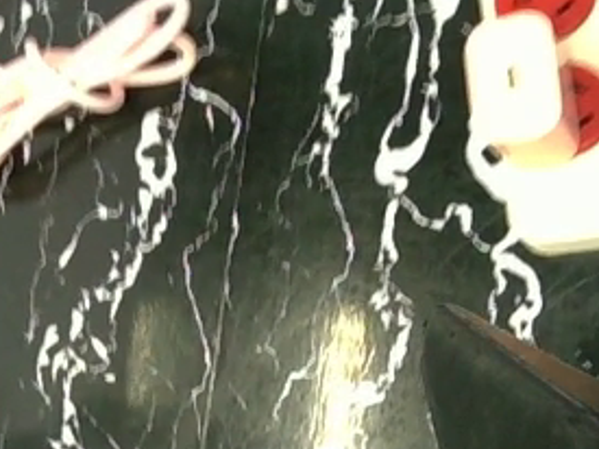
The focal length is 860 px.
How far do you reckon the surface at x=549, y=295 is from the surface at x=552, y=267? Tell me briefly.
Around 0.011 m, point to point.
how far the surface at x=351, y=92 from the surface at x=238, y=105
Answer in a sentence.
They're about 0.059 m apart.
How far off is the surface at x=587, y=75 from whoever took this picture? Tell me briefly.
Somewhere near 0.324 m.
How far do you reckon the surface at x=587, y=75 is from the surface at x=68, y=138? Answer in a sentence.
I'd say 0.268 m.
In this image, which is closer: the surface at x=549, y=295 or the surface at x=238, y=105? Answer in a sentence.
The surface at x=549, y=295 is in front.
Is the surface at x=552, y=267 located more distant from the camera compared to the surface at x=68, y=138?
No.
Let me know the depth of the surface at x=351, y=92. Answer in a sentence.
It's 0.395 m away.
